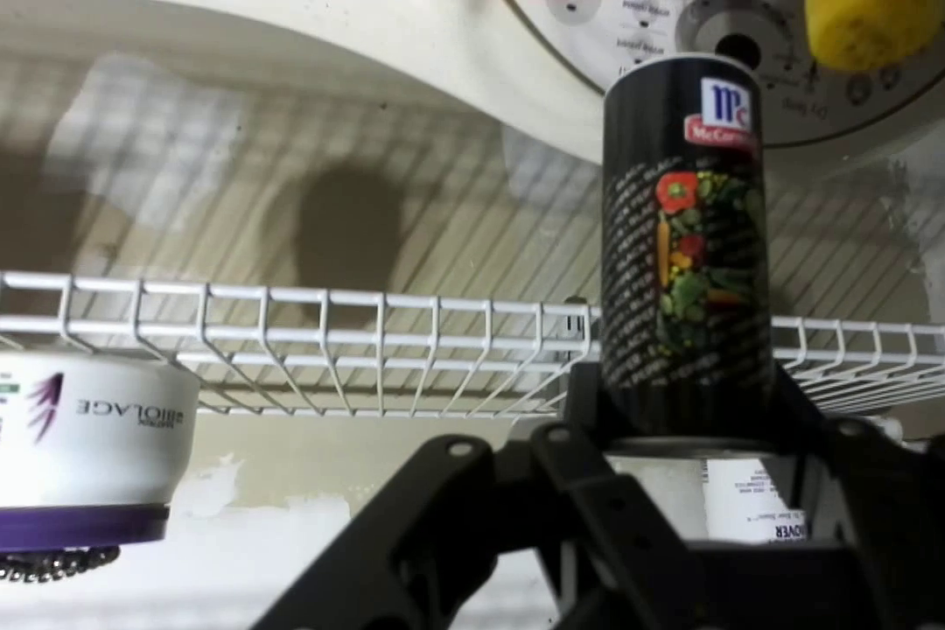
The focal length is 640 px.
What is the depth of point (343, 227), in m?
0.647
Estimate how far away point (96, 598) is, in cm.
50.7
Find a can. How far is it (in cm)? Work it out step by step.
Position in the image: (688, 255)
Opposite edges: (665, 58), (699, 436)
Apparent size = √((699 - 665)² + (436 - 58)²) = 380 px
Physical size ≈ 8.8 cm
Distance from the camera = focal length × physical size / apparent size = 640 × 8.8 / 380 = 14.8 cm
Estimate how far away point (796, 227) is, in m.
0.790
